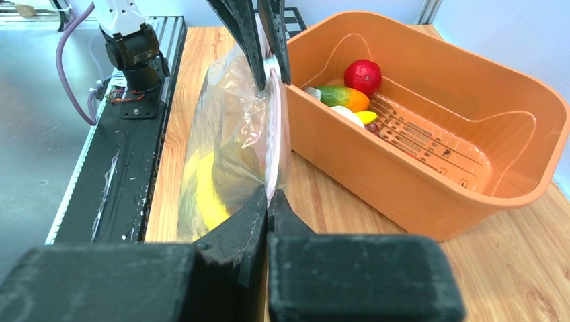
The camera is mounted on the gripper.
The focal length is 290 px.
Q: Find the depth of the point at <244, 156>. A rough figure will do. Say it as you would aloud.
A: seven inches
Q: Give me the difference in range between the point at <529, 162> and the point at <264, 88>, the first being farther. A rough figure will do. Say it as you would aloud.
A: eight inches
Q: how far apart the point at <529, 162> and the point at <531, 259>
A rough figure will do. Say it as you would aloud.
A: six inches
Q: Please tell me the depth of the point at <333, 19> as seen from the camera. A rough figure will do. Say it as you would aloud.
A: twenty inches
